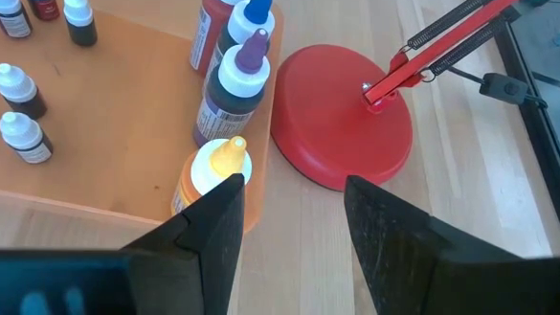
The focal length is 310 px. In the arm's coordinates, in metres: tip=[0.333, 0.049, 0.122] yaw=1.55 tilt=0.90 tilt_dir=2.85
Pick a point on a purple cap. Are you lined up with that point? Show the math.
Purple cap: at (249, 57)
Spot straight below the gripper: (220, 252)
Gap right in the image ≈ -0.014 m, after correcting for the viewing angle (in raw pixels, the point is right of the landing spot)
Gap up in the image ≈ 0.079 m
Image right, in the arm's axes = (cos(yaw), sin(yaw)) = (cos(1.55), sin(1.55)) = (0.021, 1.000)
Image up, in the arm's axes = (-sin(yaw), cos(yaw)) = (-1.000, 0.021)
Move = gap right · image right + gap up · image up = -0.014 · (0.021, 1.000) + 0.079 · (-1.000, 0.021) = (-0.079, -0.012) m
Goal = tip + move = (0.333, 0.049) + (-0.079, -0.012) = (0.254, 0.037) m
Length of the move = √((-0.079)² + (-0.012)²) = 0.080 m
Lined up (within 0.02 m)? 0.080 ≥ 0.02, so no
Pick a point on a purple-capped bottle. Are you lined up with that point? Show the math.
Purple-capped bottle: at (234, 93)
Spot straight below the gripper: (220, 252)
Gap right in the image ≈ -0.016 m, after correcting for the viewing angle (in raw pixels, the point is right of the landing spot)
Gap up in the image ≈ 0.071 m
Image right, in the arm's axes = (cos(yaw), sin(yaw)) = (cos(1.55), sin(1.55)) = (0.021, 1.000)
Image up, in the arm's axes = (-sin(yaw), cos(yaw)) = (-1.000, 0.021)
Move = gap right · image right + gap up · image up = -0.016 · (0.021, 1.000) + 0.071 · (-1.000, 0.021) = (-0.071, -0.015) m
Goal = tip + move = (0.333, 0.049) + (-0.071, -0.015) = (0.262, 0.034) m
Length of the move = √((-0.071)² + (-0.015)²) = 0.073 m
Lined up (within 0.02 m)? 0.073 ≥ 0.02, so no
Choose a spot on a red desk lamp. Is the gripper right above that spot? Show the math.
Red desk lamp: at (340, 119)
Spot straight below the gripper: (220, 252)
Gap right in the image ≈ 0.093 m
Gap up in the image ≈ 0.113 m
Image right, in the arm's axes = (cos(yaw), sin(yaw)) = (cos(1.55), sin(1.55)) = (0.021, 1.000)
Image up, in the arm's axes = (-sin(yaw), cos(yaw)) = (-1.000, 0.021)
Move = gap right · image right + gap up · image up = 0.093 · (0.021, 1.000) + 0.113 · (-1.000, 0.021) = (-0.111, 0.095) m
Goal = tip + move = (0.333, 0.049) + (-0.111, 0.095) = (0.222, 0.144) m
Length of the move = √((-0.111)² + 0.095²) = 0.146 m
Lined up (within 0.02 m)? 0.146 ≥ 0.02, so no
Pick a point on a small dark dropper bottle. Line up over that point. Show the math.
Small dark dropper bottle: at (78, 11)
Spot straight below the gripper: (220, 252)
Gap right in the image ≈ -0.122 m
Gap up in the image ≈ 0.146 m
Image right, in the arm's axes = (cos(yaw), sin(yaw)) = (cos(1.55), sin(1.55)) = (0.021, 1.000)
Image up, in the arm's axes = (-sin(yaw), cos(yaw)) = (-1.000, 0.021)
Move = gap right · image right + gap up · image up = -0.122 · (0.021, 1.000) + 0.146 · (-1.000, 0.021) = (-0.149, -0.119) m
Goal = tip + move = (0.333, 0.049) + (-0.149, -0.119) = (0.184, -0.070) m
Length of the move = √((-0.149)² + (-0.119)²) = 0.191 m
Lined up to begin with (within 0.02 m)? 0.191 ≥ 0.02, so no
